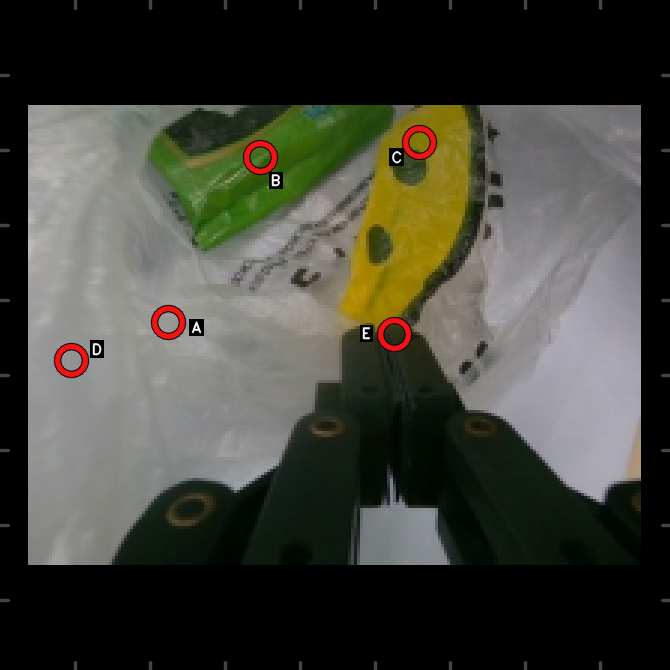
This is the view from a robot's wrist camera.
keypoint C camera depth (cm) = 11.9
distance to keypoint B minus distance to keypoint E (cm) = 6.1
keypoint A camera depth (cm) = 13.8
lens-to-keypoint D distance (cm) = 12.5
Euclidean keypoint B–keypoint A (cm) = 7.4
